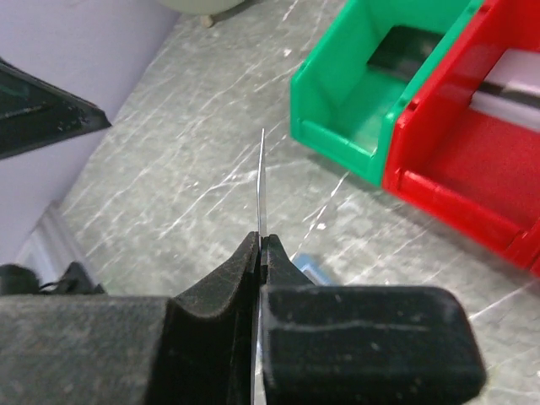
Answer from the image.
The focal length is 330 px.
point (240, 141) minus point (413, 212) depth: 14.5cm
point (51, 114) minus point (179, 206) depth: -25.0cm
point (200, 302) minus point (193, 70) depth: -48.8cm
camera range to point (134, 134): 59.4cm
